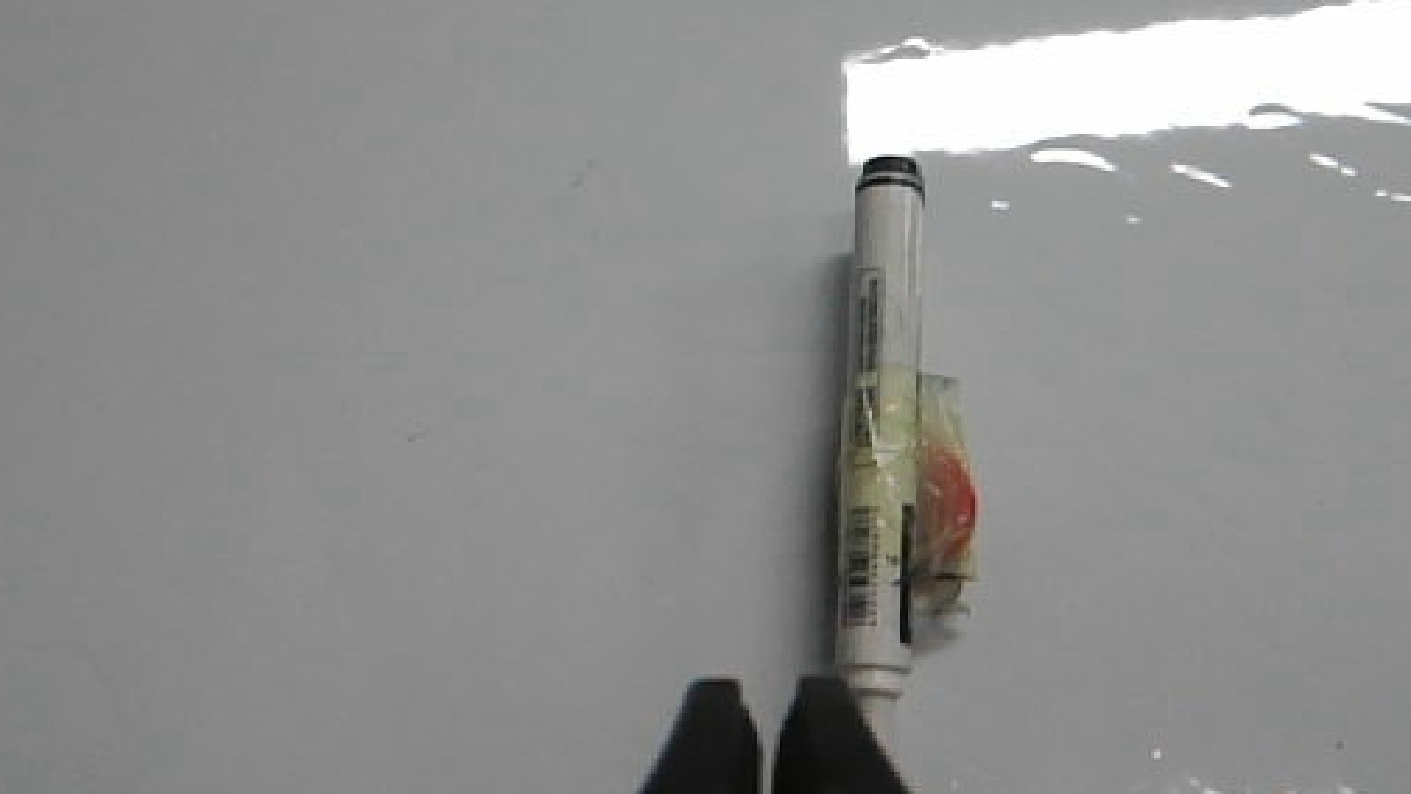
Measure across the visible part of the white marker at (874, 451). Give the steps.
Actual size ≈ 1.5 cm
Edge pixels: (842, 451), (915, 453)
Size in pixels = √((915 - 842)² + (453 - 451)²) = 73 px
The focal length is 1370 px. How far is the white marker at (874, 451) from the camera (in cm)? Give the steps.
Distance = focal length · actual size / size in pixels = 1370 · 1.5 / 73 = 28.2 cm
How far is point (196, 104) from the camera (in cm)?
32.8
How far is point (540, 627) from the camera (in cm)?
29.0
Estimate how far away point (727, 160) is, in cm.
32.7
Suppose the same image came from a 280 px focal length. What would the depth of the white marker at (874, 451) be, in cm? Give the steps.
Distance = focal length · actual size / size in pixels = 280 · 1.5 / 73 = 5.8 cm
